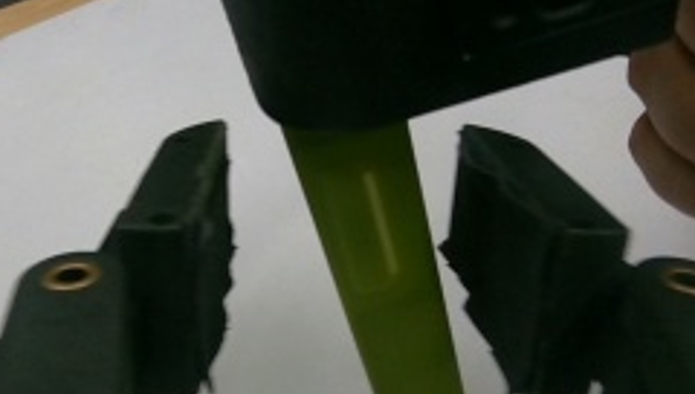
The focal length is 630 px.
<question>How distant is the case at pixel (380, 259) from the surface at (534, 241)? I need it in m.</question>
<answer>0.02</answer>
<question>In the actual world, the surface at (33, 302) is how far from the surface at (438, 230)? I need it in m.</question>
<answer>0.24</answer>
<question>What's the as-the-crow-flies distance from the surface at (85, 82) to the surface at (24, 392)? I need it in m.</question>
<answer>0.37</answer>
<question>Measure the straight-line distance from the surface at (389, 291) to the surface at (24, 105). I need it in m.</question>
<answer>0.35</answer>
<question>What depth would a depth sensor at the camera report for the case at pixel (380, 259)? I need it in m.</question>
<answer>0.09</answer>
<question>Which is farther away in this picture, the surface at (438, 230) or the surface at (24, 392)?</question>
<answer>surface at (438, 230)</answer>
